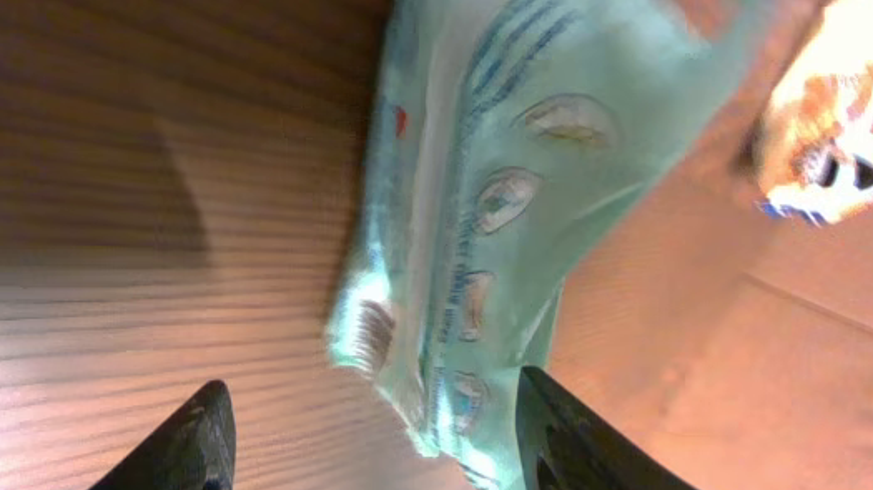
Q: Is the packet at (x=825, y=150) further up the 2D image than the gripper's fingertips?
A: Yes.
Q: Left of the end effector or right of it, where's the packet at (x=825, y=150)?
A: The packet at (x=825, y=150)? right.
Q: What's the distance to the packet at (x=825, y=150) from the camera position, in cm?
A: Depth: 29.8 cm.
